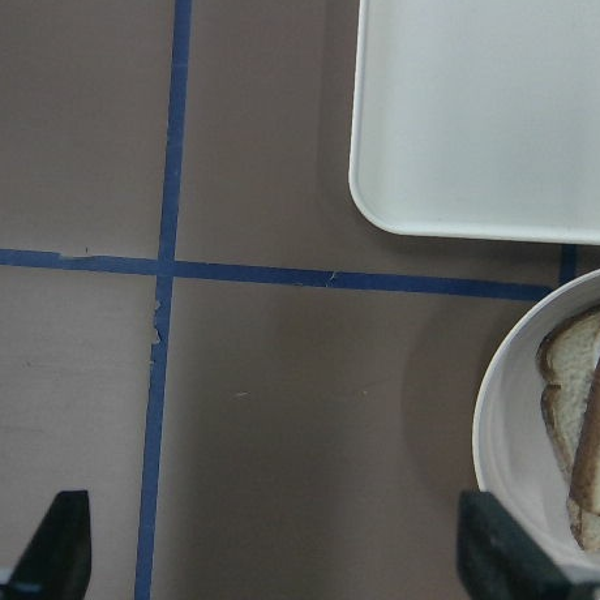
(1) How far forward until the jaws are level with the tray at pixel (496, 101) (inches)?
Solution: 8.3 inches.
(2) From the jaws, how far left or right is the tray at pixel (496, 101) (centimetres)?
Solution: 14.6 centimetres to the right.
